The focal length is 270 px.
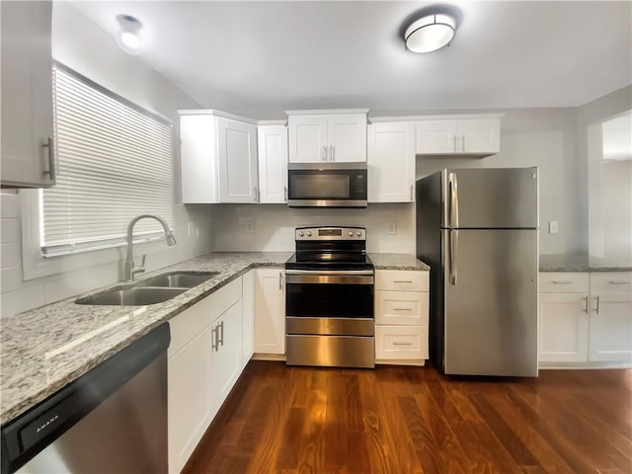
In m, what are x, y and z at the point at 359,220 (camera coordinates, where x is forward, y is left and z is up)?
(2.87, -0.46, 0.17)

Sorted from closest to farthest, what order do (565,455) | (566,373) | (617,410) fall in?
(565,455)
(617,410)
(566,373)

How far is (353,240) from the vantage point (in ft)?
8.91

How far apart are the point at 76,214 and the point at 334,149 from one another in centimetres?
193

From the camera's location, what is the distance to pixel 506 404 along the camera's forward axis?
1888 mm

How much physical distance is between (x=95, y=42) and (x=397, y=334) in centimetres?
282

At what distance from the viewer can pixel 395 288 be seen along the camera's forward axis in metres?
2.30

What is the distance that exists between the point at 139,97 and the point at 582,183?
156 inches

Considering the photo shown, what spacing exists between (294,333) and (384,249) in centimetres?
126

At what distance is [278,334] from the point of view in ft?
7.78

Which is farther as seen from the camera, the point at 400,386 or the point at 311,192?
the point at 311,192

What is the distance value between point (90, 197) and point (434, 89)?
2639mm

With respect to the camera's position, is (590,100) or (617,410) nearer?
(617,410)

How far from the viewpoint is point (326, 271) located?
225cm

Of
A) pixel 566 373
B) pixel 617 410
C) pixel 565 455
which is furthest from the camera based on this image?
pixel 566 373

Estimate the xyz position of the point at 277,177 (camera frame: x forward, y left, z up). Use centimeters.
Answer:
(265, 37, 58)

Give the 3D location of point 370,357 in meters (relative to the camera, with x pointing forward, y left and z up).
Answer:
(2.29, -0.46, -1.02)

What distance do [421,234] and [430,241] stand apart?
0.25m

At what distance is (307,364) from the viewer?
2.32 m

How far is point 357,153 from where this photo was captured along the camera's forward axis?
2.53 m

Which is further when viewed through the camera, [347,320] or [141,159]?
[347,320]

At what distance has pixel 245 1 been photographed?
1.39 meters

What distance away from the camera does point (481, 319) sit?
83.3 inches
